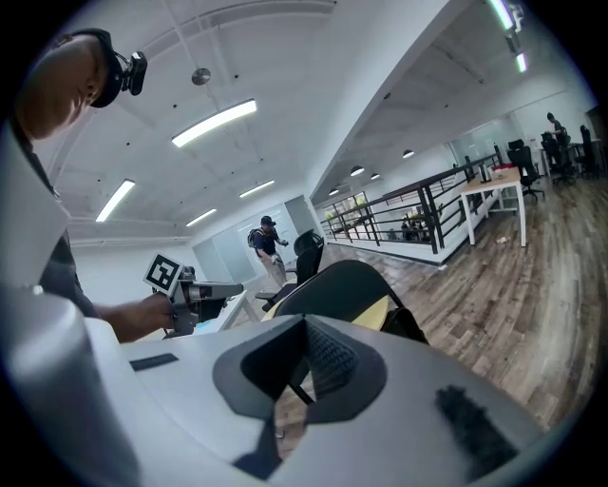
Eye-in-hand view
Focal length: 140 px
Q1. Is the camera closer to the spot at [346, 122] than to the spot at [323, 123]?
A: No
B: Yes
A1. B

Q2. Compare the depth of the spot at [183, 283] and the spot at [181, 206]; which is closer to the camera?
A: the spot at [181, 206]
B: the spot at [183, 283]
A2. B

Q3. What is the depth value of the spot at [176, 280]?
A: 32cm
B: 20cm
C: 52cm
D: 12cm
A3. B

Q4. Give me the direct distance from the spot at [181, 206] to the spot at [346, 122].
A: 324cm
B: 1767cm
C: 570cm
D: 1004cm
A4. C

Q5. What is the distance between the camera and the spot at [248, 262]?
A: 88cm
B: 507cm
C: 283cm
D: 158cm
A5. B

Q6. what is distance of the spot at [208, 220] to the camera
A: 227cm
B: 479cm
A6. B

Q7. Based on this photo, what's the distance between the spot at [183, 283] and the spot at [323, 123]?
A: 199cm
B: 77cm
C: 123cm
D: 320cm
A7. D

